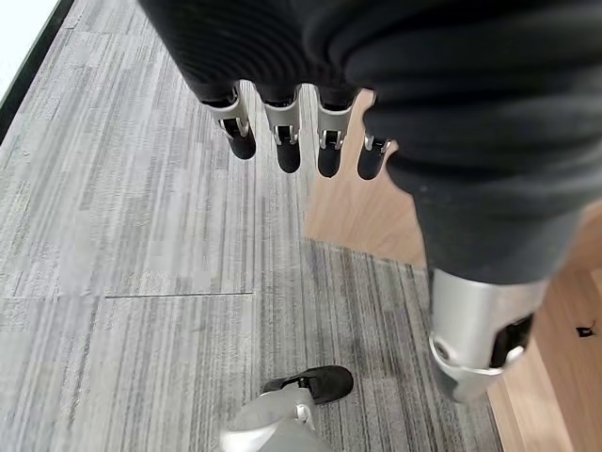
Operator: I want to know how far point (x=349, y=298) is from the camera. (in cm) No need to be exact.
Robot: Depth: 67 cm.
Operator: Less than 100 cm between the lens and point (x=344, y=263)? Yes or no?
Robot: Yes
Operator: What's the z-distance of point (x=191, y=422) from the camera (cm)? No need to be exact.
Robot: It's 53 cm away.
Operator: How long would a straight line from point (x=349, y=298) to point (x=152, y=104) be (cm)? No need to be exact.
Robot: Roughly 78 cm in a straight line.
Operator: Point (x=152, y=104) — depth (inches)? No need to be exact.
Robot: The camera is 34 in from point (x=152, y=104).
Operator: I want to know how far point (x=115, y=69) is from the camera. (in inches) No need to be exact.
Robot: Maybe 36 in.
